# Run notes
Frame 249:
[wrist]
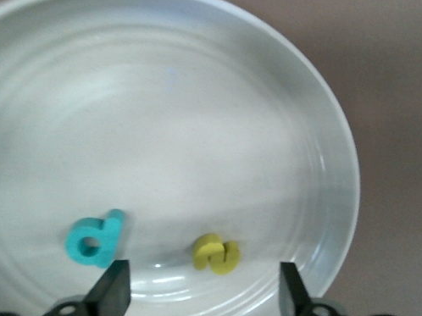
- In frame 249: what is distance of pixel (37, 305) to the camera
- 7.0 in.
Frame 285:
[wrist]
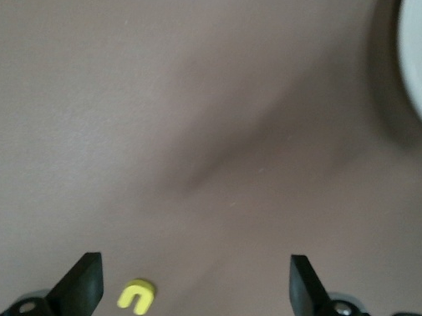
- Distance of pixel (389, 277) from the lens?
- 10.6 in.
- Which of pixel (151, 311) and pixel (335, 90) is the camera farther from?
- Pixel (151, 311).
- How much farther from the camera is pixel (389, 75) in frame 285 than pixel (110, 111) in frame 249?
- 3.1 in.
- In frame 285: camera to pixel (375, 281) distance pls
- 10.6 in.
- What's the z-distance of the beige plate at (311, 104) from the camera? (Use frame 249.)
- 5.5 in.
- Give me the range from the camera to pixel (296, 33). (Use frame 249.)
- 5.8 in.
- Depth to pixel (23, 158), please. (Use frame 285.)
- 9.5 in.
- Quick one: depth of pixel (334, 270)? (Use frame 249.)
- 6.5 in.
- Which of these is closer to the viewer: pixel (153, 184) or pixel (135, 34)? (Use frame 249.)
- Pixel (135, 34).
